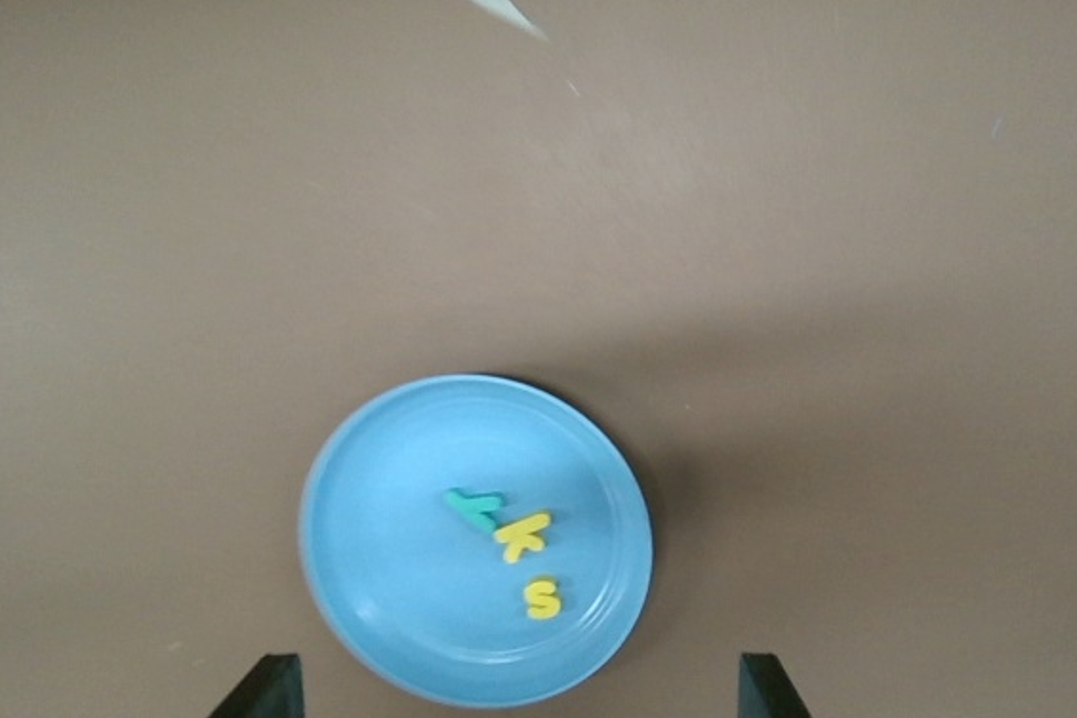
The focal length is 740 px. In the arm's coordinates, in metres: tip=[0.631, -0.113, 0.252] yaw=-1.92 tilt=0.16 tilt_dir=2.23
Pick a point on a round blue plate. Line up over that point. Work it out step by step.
Round blue plate: at (365, 538)
Where the gripper would land: (587, 414)
Offset right in the image ≈ -0.131 m
Offset up in the image ≈ -0.079 m
Image right, in the arm's axes = (cos(yaw), sin(yaw)) = (cos(-1.92), sin(-1.92)) = (-0.342, -0.940)
Image up, in the arm's axes = (-sin(yaw), cos(yaw)) = (0.940, -0.342)
Move = offset right × image right + offset up × image up = -0.131 × (-0.342, -0.940) + (-0.079) × (0.940, -0.342) = (-0.029, 0.150) m
Goal = tip + move = (0.631, -0.113) + (-0.029, 0.150) = (0.602, 0.037) m
Length of the move = √((-0.029)² + 0.150²) = 0.153 m
Lined up before moving (within 0.02 m)? 0.153 ≥ 0.02, so no
